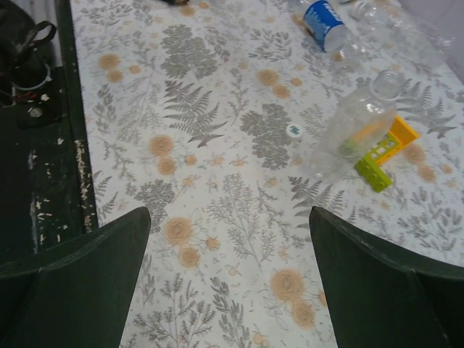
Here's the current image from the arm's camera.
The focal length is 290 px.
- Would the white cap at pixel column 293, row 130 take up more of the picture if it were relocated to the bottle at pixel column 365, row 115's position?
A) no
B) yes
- B
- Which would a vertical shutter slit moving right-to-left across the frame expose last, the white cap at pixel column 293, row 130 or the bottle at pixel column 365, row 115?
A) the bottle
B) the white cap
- B
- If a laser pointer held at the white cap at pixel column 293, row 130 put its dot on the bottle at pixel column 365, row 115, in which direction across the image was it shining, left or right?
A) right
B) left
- A
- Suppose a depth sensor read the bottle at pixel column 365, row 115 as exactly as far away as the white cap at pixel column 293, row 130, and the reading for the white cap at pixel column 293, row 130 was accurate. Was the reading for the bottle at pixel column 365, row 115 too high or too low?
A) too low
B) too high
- B
